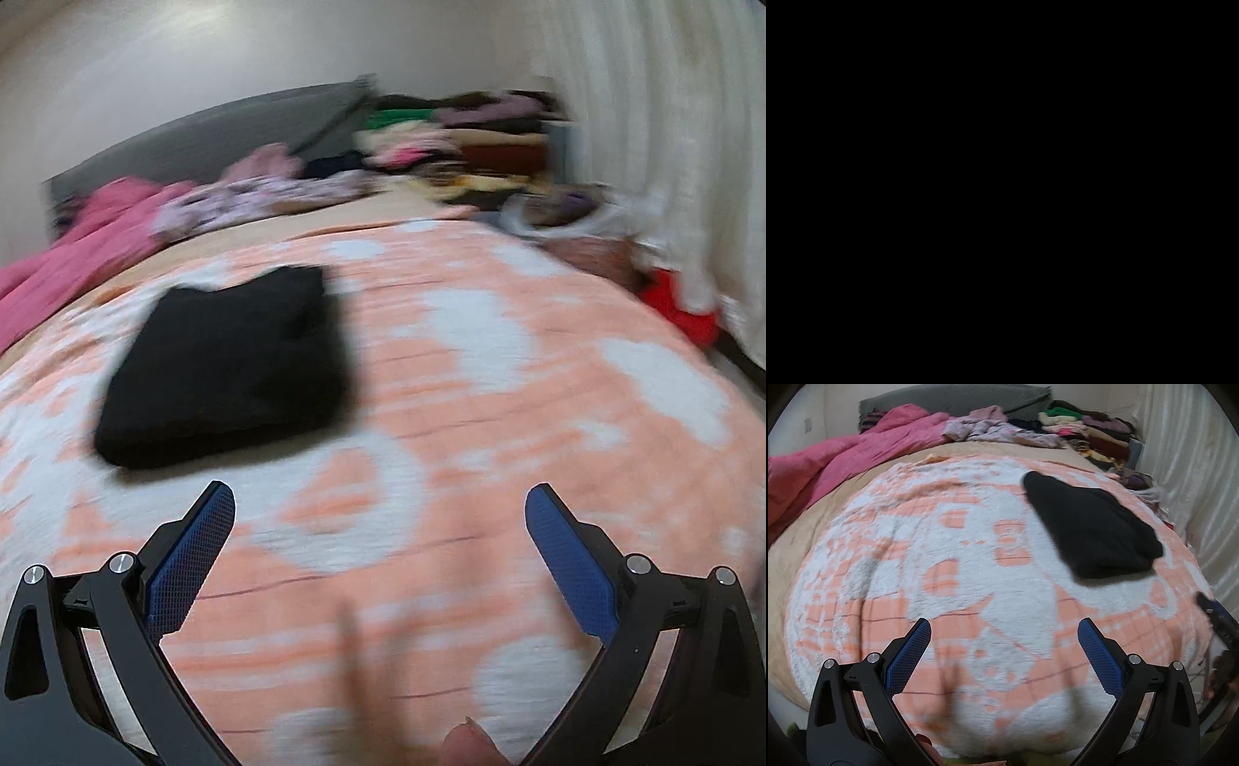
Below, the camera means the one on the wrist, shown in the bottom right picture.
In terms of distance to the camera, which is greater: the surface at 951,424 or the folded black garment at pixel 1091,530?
surface at 951,424
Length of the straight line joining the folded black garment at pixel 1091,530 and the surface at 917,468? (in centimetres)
48.5
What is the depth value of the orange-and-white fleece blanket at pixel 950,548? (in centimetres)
24.0
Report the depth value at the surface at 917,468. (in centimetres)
42.1
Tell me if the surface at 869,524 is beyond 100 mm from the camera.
Yes
